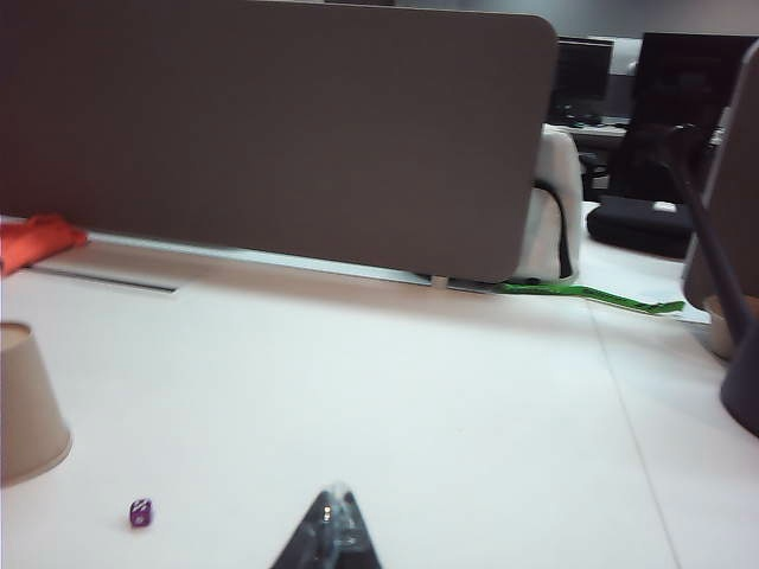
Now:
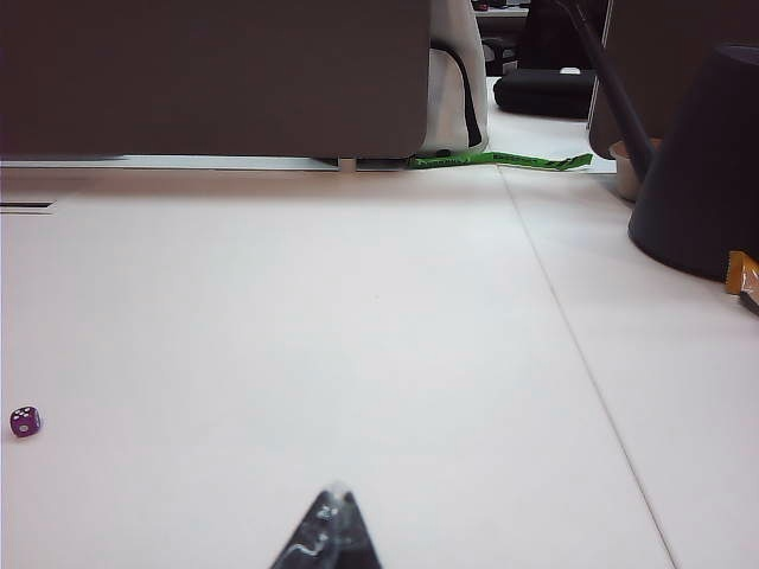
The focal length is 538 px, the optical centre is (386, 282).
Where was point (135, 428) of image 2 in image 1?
[233, 533]
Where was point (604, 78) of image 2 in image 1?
[703, 238]
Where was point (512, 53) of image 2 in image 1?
[605, 169]
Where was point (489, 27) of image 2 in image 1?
[583, 142]
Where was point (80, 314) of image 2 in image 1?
[194, 405]
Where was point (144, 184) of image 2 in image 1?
[256, 279]
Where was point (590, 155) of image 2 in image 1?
[682, 303]
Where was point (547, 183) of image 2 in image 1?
[636, 325]
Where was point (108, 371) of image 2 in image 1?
[214, 468]
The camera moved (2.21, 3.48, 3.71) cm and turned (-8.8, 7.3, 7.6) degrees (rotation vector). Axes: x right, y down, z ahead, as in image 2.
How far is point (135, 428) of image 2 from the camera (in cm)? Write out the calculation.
Same point in image 1: (233, 533)
Lens distortion: small
With the camera's turn undone = (233, 533) rotated by (8.8, -7.3, -7.6) degrees = (197, 468)
Shift in x = 197 - 135 = 62 px
Pixels from centre = 197 - 386 = -189 px
Depth = (focal length * move right - pixels from centre * move ahead) / shift = (538 * 2.21 - (-189) * 3.71) / 62 = (1188.98 - (-701.19)) / 62 = 1890.17 / 62 = 30.5 cm
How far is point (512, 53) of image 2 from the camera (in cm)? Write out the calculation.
Same point in image 1: (605, 169)
Lens distortion: small
With the camera's turn undone = (605, 169) rotated by (8.8, -7.3, -7.6) degrees = (515, 62)
Shift in y = 62 - 53 = 9 px, too small to triangulate
Depth by eye: about 314.4 cm
